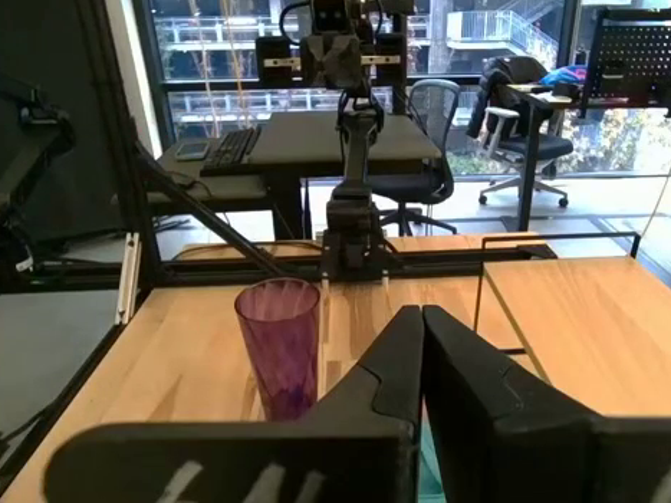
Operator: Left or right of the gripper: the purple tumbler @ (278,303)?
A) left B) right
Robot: A) left
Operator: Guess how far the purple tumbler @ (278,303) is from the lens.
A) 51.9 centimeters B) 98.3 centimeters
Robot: A) 51.9 centimeters
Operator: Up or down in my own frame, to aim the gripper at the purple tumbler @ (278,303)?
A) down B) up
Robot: A) down
